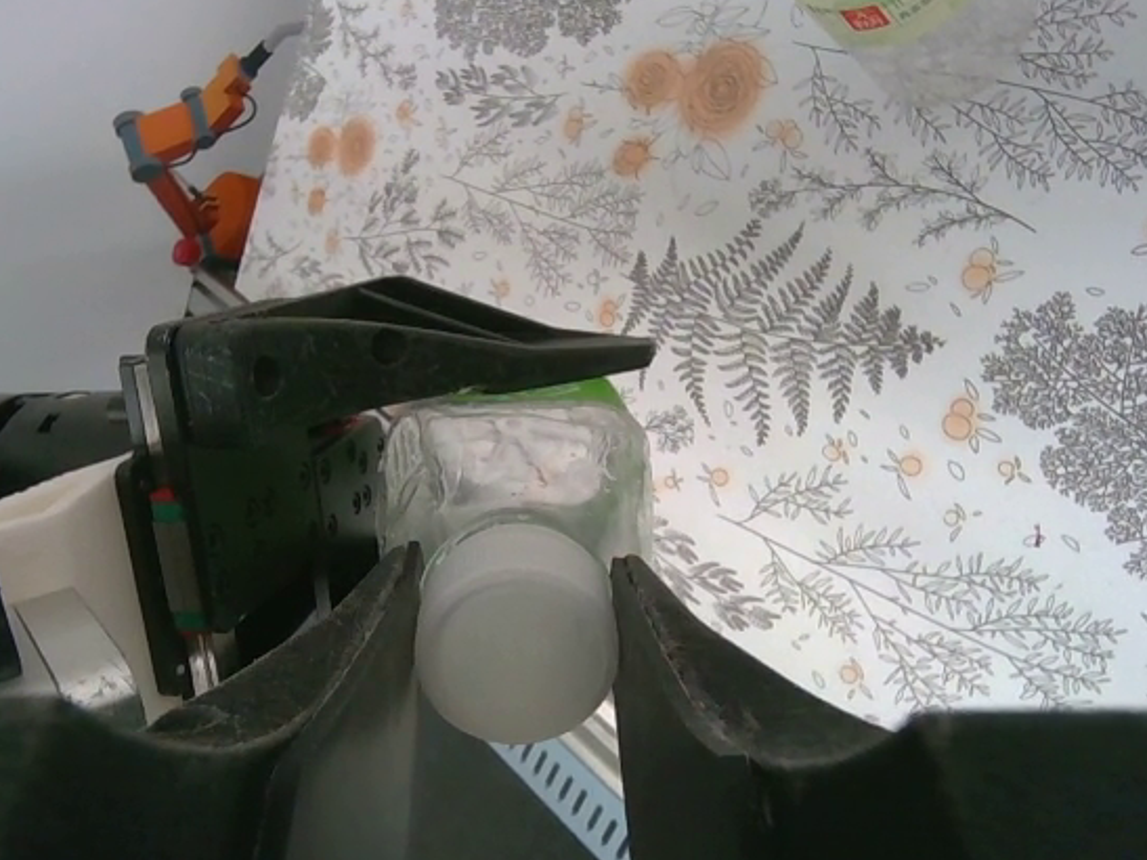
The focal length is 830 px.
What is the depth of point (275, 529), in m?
0.179
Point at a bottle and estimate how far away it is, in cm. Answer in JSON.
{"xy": [518, 489], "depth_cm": 15.6}
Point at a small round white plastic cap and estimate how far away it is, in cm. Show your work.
Location: (514, 640)
Edge pixels: (516, 523), (516, 741)
Span in pixels = 741 − 523 = 218 px
Physical span ≈ 3.4 cm
Depth = focal length × physical span ÷ span in pixels = 830 × 3.4 ÷ 218 = 12.9 cm
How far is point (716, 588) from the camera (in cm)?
40.6
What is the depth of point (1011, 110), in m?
0.319
